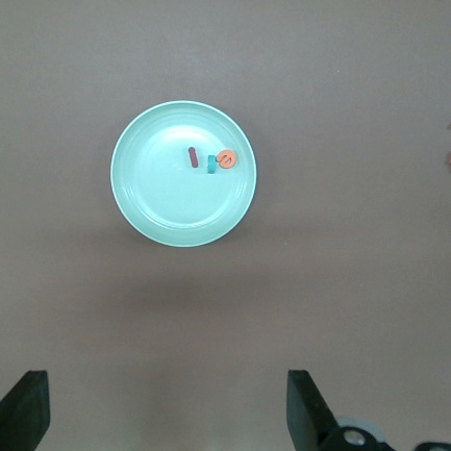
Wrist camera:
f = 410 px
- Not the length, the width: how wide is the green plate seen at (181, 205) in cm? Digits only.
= 19.7
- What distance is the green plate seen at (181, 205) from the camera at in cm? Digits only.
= 57.3
